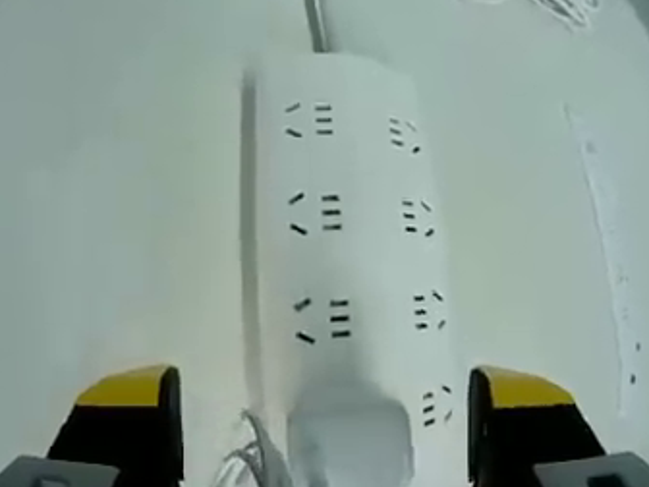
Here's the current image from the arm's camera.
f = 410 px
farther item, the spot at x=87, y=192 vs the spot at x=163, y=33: spot at x=163, y=33
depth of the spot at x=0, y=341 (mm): 131
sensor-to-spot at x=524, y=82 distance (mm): 309
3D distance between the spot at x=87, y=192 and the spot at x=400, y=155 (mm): 150
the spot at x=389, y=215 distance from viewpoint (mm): 184
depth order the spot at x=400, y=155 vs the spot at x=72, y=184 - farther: spot at x=400, y=155
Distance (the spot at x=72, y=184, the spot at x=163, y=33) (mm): 99
